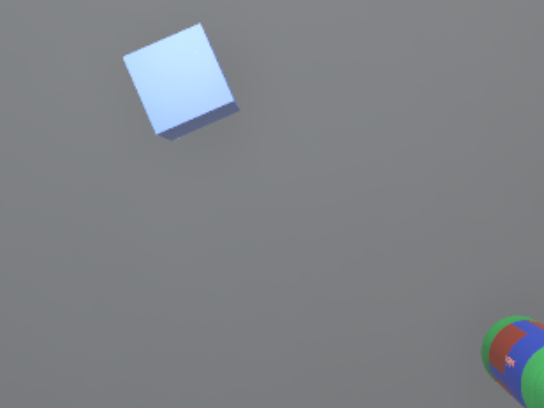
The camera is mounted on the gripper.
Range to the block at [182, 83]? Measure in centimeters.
~37.3 cm
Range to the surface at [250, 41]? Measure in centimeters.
~41.9 cm
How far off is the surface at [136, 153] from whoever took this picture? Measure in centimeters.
~42.2 cm
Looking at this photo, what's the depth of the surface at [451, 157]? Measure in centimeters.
~41.8 cm
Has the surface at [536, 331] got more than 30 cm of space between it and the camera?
yes
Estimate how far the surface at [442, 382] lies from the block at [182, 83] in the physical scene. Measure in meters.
~0.244 m
